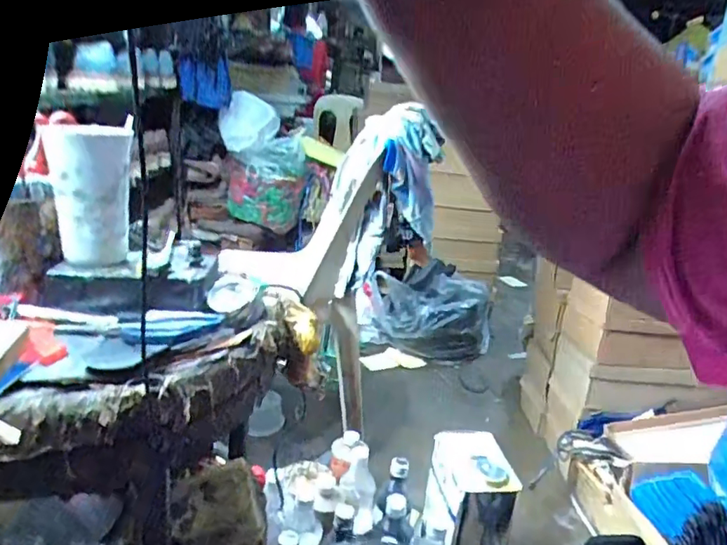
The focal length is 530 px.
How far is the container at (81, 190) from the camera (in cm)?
56.5
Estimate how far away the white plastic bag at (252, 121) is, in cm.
181.3
